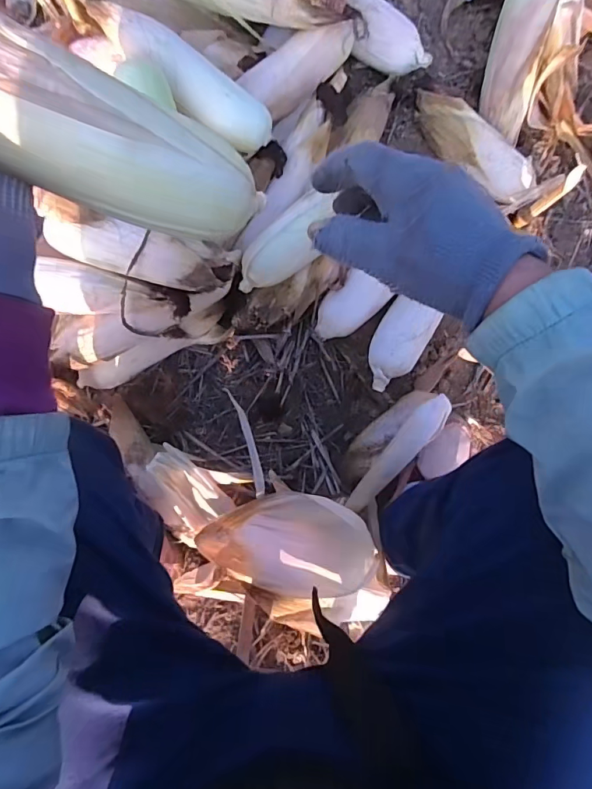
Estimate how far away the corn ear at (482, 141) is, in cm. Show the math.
Opposite edges: (416, 91), (527, 191)
Physical size ≈ 22.2 cm
Apparent size = √((527 - 416)² + (191 - 91)²) = 149 px
Focal length ≈ 440 px
Distance from the camera = focal length · physical size / apparent size = 440 · 22.2 / 149 = 65.6 cm
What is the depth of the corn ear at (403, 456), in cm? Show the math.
Opposite edges: (446, 397), (352, 511)
Physical size ≈ 20.1 cm
Apparent size = √((446 - 352)² + (511 - 397)²) = 148 px
Distance from the camera = focal length · physical size / apparent size = 440 · 20.1 / 148 = 59.8 cm
